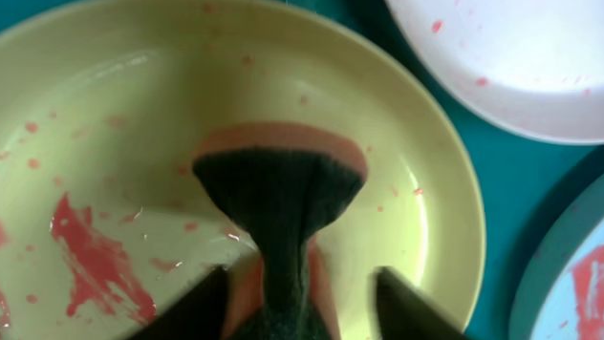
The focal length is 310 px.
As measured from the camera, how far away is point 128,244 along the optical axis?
111 mm

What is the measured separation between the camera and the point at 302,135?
0.11 metres

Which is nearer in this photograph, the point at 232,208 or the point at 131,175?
the point at 232,208

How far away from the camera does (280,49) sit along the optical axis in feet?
0.31

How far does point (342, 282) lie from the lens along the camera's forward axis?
12.8cm

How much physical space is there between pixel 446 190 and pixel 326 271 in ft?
0.18

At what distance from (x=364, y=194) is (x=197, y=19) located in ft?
0.26

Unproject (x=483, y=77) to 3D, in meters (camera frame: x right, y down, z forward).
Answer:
(0.065, -0.033, 0.110)

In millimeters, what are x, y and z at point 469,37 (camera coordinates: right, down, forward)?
(57, -45, 105)

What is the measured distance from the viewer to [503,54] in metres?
0.11

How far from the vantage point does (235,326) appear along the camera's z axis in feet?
0.29

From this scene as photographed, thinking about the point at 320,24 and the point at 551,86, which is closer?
the point at 320,24

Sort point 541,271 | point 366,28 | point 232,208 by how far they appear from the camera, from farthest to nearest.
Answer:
point 541,271 > point 366,28 > point 232,208

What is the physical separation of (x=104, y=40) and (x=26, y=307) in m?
0.10

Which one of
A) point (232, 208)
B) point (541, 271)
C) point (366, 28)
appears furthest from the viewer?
point (541, 271)

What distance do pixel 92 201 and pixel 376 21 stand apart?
0.373ft

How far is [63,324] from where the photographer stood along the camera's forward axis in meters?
0.12

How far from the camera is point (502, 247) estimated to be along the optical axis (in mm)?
139

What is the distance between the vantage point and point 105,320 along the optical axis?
0.388 feet

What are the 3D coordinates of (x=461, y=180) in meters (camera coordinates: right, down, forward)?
(0.053, 0.004, 0.103)

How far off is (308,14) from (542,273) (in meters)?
0.14

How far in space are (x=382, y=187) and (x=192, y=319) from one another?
3.15 inches
